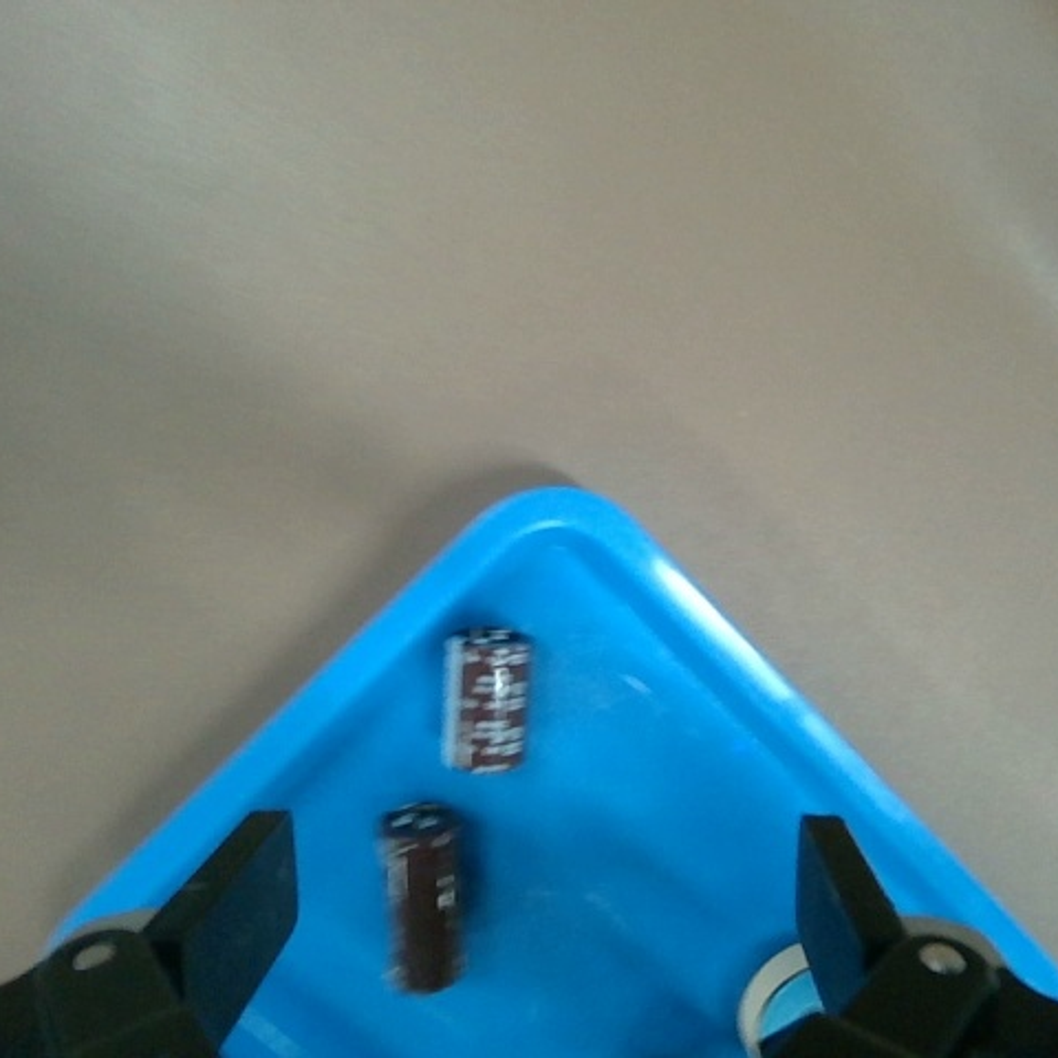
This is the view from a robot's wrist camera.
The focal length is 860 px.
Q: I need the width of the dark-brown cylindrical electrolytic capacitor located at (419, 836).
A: 25 mm
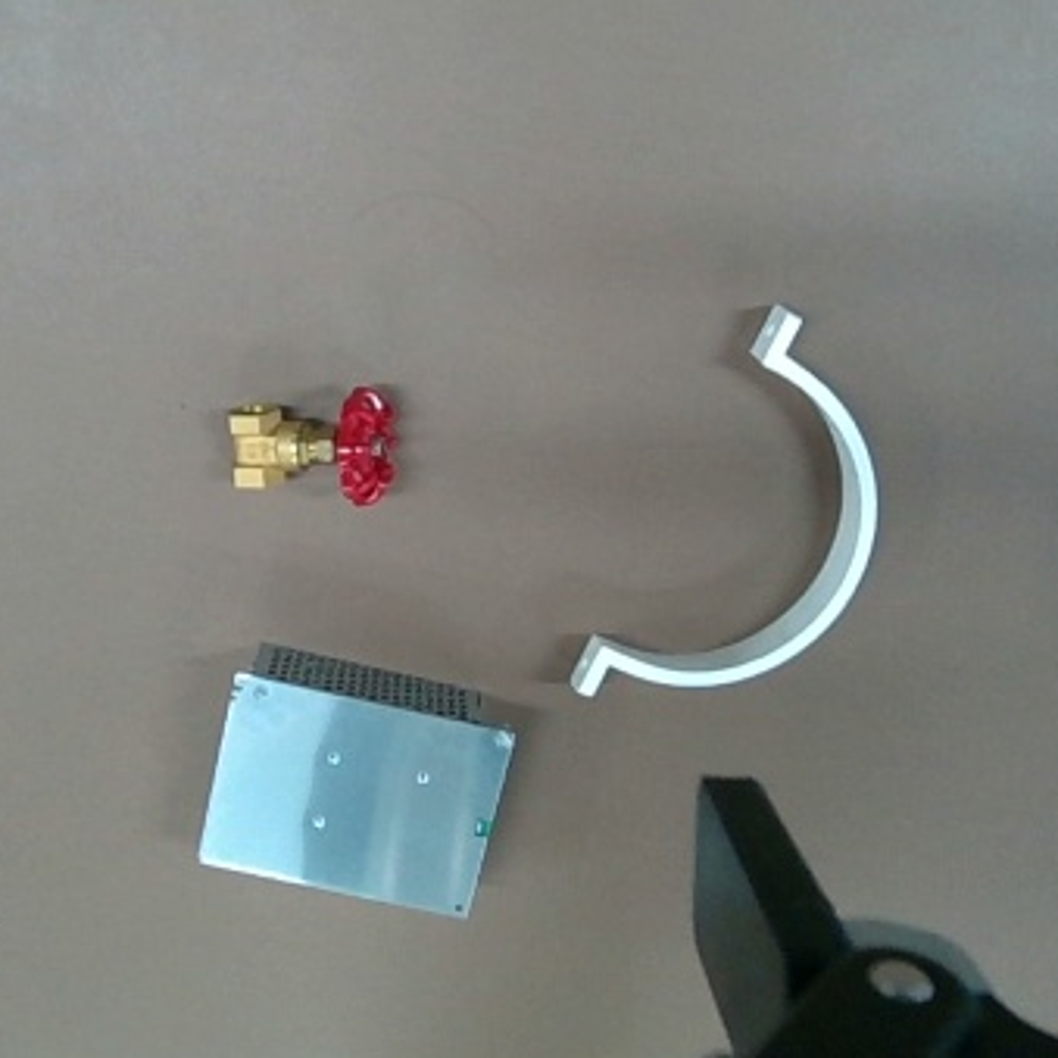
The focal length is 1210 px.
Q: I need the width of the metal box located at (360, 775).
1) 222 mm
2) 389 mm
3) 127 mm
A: 3
